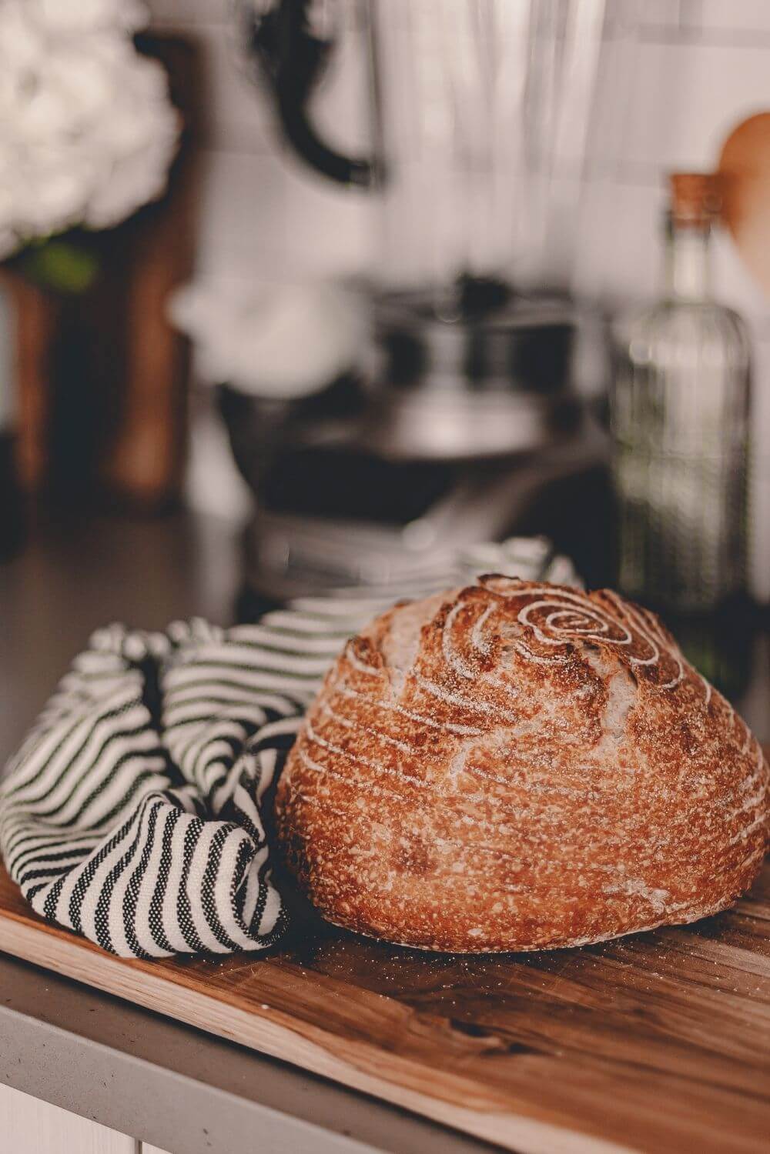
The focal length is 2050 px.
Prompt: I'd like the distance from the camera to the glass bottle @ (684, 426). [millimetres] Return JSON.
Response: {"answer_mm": 1176}

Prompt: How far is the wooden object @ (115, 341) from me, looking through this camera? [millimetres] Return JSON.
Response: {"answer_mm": 1471}

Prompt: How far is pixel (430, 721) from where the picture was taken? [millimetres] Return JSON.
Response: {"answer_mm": 906}

